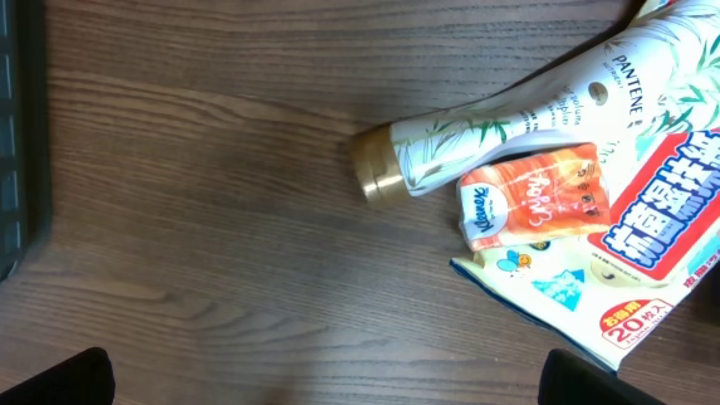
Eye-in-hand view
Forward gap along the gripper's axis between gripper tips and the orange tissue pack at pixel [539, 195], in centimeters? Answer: Looking down the gripper's axis, the fingertips are behind the orange tissue pack at pixel [539, 195] by 14.6 cm.
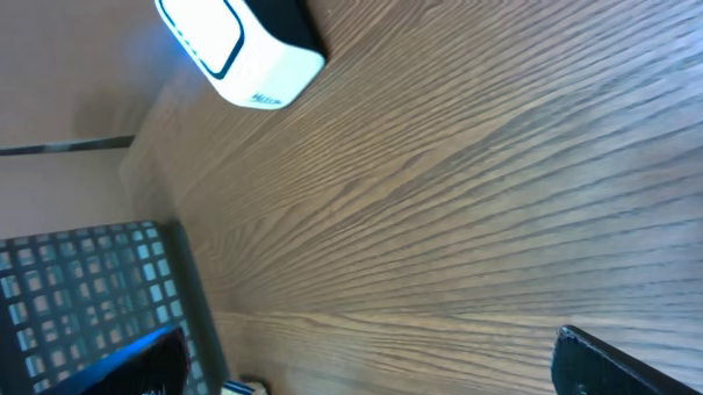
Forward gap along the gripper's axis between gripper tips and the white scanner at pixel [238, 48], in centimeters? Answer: Looking down the gripper's axis, the fingertips are behind the white scanner at pixel [238, 48] by 23.7 cm.
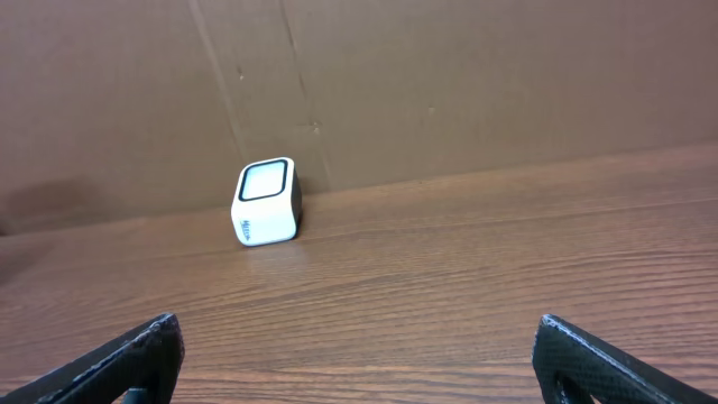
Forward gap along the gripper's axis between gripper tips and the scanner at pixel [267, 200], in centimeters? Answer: Looking down the gripper's axis, the fingertips are behind the scanner at pixel [267, 200] by 39.9 cm.
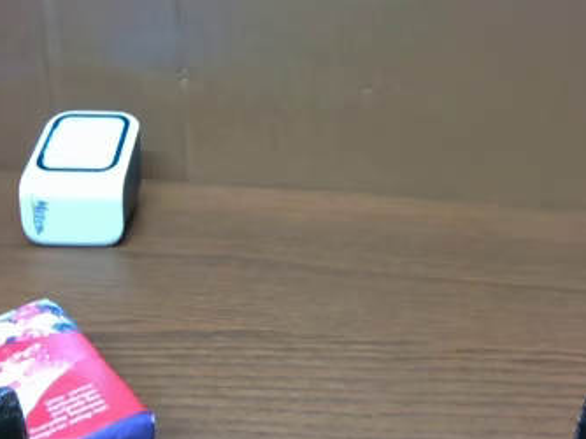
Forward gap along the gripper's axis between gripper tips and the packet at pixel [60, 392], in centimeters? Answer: Looking down the gripper's axis, the fingertips are behind the packet at pixel [60, 392] by 13.6 cm.
